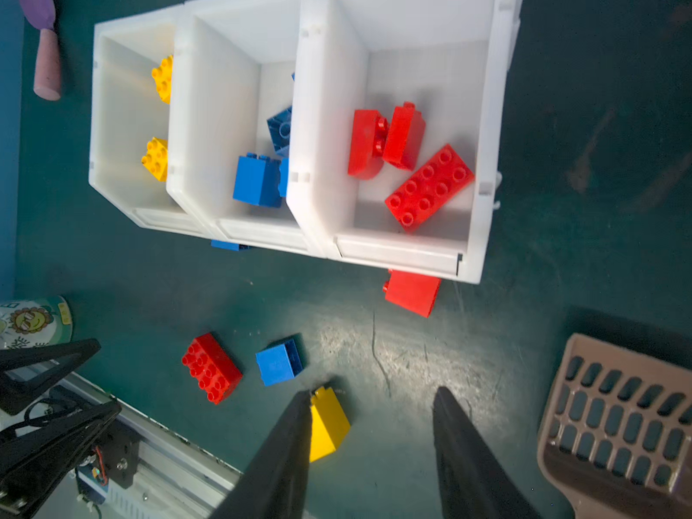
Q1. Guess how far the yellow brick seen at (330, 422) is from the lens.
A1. 26.9 cm

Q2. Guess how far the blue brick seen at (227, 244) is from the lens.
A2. 31.2 cm

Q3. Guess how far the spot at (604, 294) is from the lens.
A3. 19.2 cm

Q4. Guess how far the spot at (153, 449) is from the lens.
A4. 41.2 cm

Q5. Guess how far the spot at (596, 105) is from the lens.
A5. 18.5 cm

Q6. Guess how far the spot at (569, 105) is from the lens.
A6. 19.1 cm

